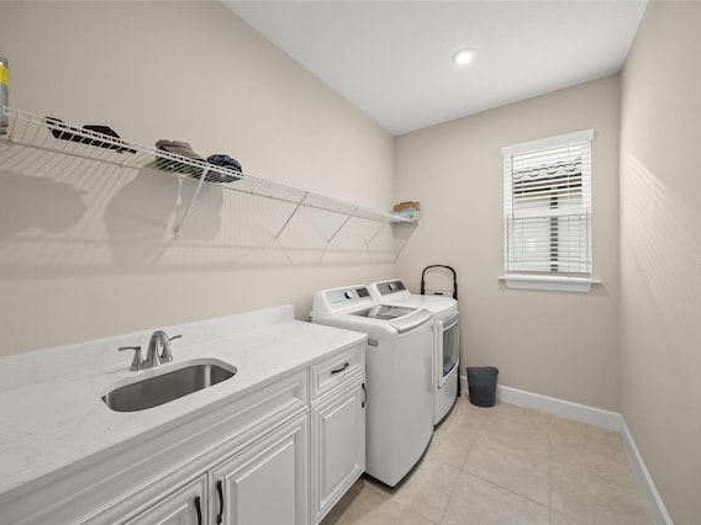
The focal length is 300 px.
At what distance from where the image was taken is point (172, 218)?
143 cm

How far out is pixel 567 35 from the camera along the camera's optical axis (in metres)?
1.84

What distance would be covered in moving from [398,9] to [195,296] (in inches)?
75.4

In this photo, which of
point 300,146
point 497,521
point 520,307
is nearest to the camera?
point 497,521

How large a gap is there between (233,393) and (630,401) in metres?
2.49

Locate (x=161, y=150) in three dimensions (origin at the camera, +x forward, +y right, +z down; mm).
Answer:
(1212, -777, -457)

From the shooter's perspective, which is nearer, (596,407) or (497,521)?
(497,521)

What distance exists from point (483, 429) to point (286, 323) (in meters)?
1.70

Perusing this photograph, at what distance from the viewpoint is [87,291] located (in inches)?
46.1

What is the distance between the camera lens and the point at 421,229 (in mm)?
3081

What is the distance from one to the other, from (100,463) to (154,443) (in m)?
0.12

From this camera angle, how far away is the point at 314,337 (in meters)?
1.60

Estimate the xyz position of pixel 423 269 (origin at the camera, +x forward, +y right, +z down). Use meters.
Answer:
(3.05, 0.75, 0.07)

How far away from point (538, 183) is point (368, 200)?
1.46m

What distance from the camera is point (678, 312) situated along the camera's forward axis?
127 centimetres

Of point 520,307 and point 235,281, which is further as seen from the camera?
point 520,307

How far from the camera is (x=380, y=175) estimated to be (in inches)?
120

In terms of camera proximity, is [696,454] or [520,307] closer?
[696,454]

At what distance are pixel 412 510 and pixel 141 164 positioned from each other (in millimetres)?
2150

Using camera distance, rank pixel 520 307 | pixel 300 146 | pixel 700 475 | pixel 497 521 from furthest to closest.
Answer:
pixel 520 307, pixel 300 146, pixel 497 521, pixel 700 475

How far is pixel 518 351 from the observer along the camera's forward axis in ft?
8.48

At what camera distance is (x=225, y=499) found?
96 centimetres

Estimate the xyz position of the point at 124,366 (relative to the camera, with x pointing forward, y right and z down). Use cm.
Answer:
(121, -93, 43)
